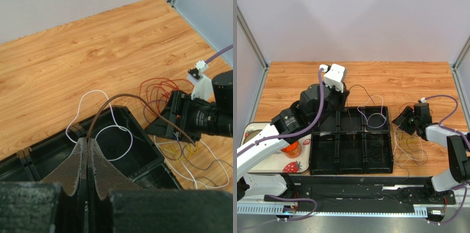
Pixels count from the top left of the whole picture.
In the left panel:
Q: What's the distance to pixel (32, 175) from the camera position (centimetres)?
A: Around 38.6 cm.
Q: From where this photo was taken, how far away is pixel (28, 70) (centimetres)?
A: Around 58.5 cm.
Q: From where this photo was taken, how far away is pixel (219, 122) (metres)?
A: Around 0.410 m.
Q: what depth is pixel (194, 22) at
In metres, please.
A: Around 0.837 m.
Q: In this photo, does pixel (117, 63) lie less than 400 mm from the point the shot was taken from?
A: Nope.
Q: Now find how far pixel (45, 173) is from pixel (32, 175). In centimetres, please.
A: Around 8.3 cm.
